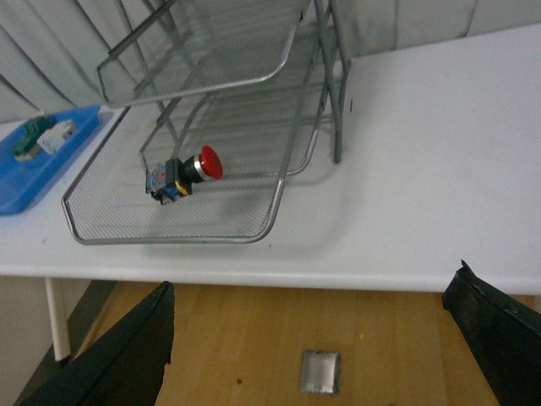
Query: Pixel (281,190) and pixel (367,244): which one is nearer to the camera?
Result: pixel (281,190)
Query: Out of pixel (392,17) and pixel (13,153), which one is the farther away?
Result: pixel (13,153)
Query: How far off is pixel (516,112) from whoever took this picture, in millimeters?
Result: 423 millimetres
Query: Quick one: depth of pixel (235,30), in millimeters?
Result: 610 millimetres
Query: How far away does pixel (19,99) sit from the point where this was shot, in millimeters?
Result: 863 millimetres
